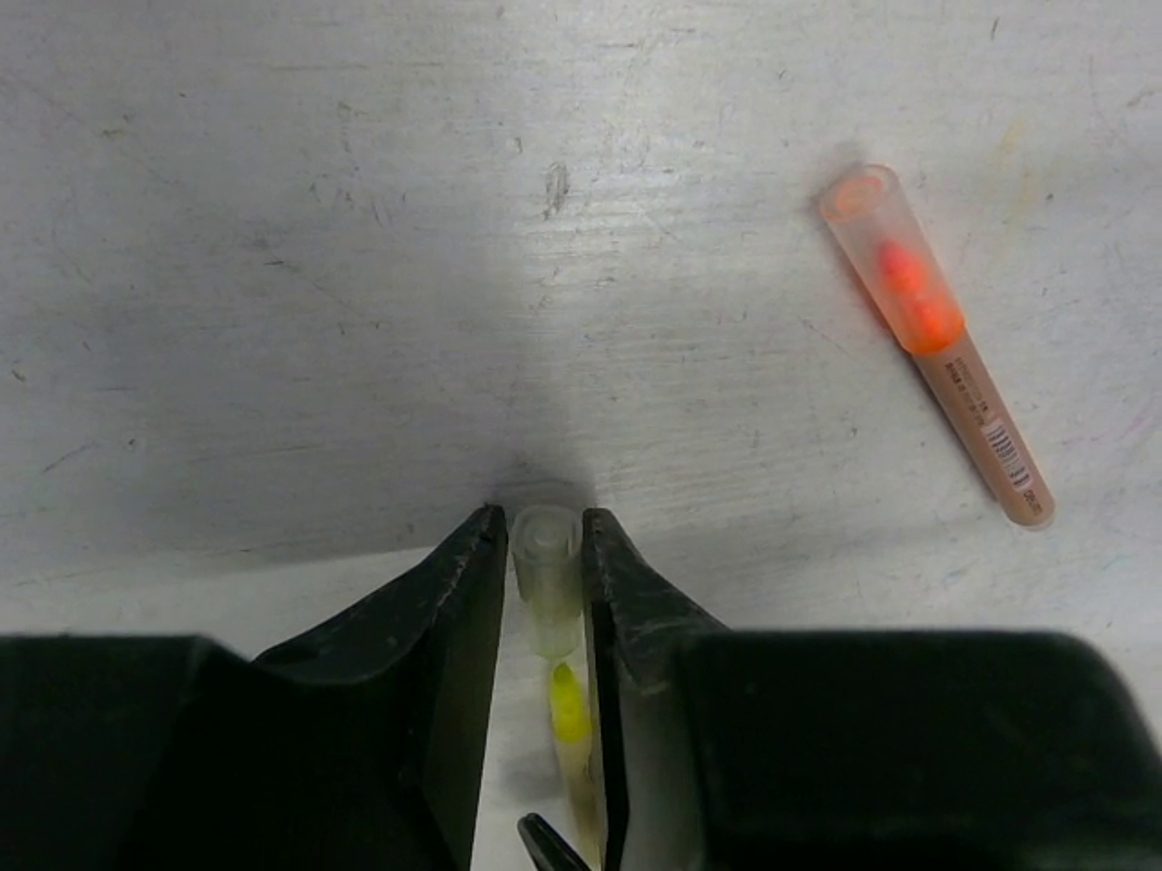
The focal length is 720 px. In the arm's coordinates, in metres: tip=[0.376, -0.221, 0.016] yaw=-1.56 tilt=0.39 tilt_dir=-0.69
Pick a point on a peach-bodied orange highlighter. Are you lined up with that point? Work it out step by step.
Peach-bodied orange highlighter: at (868, 216)
Where the gripper would land: (539, 514)
Offset right in the image: about 0.059 m
Offset up in the image: about 0.060 m
Image right, in the arm's axes = (cos(yaw), sin(yaw)) = (cos(-1.56), sin(-1.56)) = (0.011, -1.000)
Image up, in the arm's axes = (-sin(yaw), cos(yaw)) = (1.000, 0.011)
Move = offset right * image right + offset up * image up = 0.059 * (0.011, -1.000) + 0.060 * (1.000, 0.011) = (0.061, -0.058) m
New position = tip + move = (0.376, -0.221) + (0.061, -0.058) = (0.437, -0.279) m
Length of the move = sqrt(0.061^2 + (-0.058)^2) = 0.084 m
Lined up (within 0.02 m)? 0.084 >= 0.02, so no
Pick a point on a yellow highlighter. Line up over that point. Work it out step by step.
Yellow highlighter: at (567, 697)
Where the gripper would land: (539, 514)
Offset right in the image: about 0.005 m
Offset up in the image: about -0.062 m
Image right, in the arm's axes = (cos(yaw), sin(yaw)) = (cos(-1.56), sin(-1.56)) = (0.011, -1.000)
Image up, in the arm's axes = (-sin(yaw), cos(yaw)) = (1.000, 0.011)
Move = offset right * image right + offset up * image up = 0.005 * (0.011, -1.000) + (-0.062) * (1.000, 0.011) = (-0.062, -0.006) m
New position = tip + move = (0.376, -0.221) + (-0.062, -0.006) = (0.314, -0.227) m
Length of the move = sqrt((-0.062)^2 + (-0.006)^2) = 0.062 m
Already lined up (within 0.02 m)? 0.062 >= 0.02, so no
